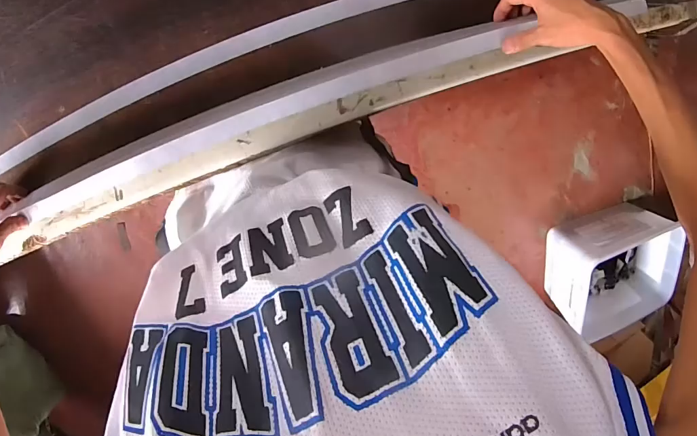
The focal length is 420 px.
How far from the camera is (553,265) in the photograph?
1.60 m

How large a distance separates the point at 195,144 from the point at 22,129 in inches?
9.84

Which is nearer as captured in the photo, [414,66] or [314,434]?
[314,434]

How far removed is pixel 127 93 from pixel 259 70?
160 mm

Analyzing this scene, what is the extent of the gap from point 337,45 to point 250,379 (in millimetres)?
365

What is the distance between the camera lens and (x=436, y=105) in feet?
4.25

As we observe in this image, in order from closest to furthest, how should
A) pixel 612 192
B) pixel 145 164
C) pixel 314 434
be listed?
pixel 314 434, pixel 145 164, pixel 612 192

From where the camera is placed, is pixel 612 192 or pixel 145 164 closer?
pixel 145 164

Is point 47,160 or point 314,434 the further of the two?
point 47,160

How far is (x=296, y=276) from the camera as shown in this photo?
304mm

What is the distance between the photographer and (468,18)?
46.1 cm

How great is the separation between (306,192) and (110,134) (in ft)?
0.88

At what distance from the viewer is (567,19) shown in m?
0.36

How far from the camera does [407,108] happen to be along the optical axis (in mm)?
1329

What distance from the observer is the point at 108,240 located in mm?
1280

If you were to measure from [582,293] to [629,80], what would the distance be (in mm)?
1283

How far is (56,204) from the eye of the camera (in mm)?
445

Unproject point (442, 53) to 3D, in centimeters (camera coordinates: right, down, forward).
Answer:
(10.8, -18.3, 43.6)

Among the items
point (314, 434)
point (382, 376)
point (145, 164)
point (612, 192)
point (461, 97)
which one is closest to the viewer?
point (314, 434)

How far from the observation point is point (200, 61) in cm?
42.4

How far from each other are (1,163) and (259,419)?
470mm

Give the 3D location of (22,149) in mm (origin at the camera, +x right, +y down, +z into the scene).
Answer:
(-414, -80, 407)

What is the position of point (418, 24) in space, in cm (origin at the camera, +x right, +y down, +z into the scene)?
(8.5, -22.9, 45.6)
